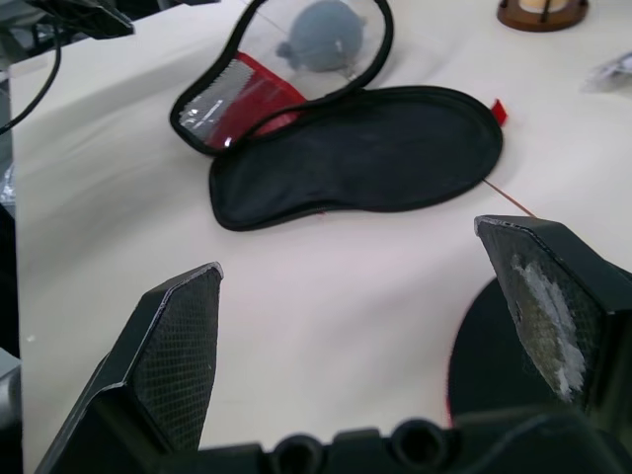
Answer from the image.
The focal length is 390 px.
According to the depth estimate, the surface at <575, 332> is 6.4 cm from the camera.
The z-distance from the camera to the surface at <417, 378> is 21.4 cm.
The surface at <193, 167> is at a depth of 36.2 cm.
